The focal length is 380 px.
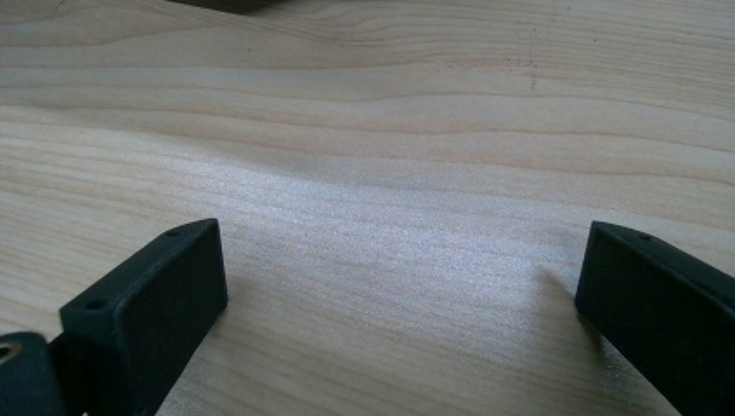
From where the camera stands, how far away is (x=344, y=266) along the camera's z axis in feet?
0.45

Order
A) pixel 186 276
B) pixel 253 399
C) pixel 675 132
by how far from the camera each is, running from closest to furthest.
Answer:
pixel 186 276 < pixel 253 399 < pixel 675 132

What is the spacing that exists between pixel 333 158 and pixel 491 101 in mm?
77

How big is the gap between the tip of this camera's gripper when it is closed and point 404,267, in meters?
0.03

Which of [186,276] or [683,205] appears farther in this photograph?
[683,205]

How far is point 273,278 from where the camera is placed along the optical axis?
13.6 cm

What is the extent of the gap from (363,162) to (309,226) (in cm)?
3.6

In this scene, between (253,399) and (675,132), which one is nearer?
(253,399)

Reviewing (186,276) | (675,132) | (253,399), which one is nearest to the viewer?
(186,276)

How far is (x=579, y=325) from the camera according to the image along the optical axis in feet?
0.41

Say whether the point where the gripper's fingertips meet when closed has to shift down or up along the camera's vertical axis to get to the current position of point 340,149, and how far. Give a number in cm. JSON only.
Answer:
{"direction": "up", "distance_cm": 3.1}

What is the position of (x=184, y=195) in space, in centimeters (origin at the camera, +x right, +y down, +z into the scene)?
(-7.3, -0.5, 15.2)

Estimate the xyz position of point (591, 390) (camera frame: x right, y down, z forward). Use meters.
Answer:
(0.069, 0.057, 0.115)

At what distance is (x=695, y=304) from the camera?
65 mm

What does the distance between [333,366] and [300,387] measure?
0.01 metres

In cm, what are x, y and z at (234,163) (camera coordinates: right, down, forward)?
(-5.6, -1.9, 15.9)

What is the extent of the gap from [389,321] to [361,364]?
1.7cm

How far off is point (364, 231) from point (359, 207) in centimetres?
1.1

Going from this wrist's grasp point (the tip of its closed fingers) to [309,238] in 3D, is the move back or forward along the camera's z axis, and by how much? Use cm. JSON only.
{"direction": "forward", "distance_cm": 3.0}

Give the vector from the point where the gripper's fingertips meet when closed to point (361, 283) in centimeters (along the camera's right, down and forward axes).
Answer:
(-1.1, 2.0, 2.1)

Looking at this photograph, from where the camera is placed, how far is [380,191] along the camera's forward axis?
0.15 meters

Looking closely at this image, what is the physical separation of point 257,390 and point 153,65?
164mm

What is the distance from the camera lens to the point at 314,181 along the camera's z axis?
6.06 inches

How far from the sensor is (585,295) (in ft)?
0.31

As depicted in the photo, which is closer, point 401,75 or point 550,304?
point 550,304

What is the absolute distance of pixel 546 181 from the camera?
0.15 meters

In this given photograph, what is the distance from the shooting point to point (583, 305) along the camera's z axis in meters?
0.10
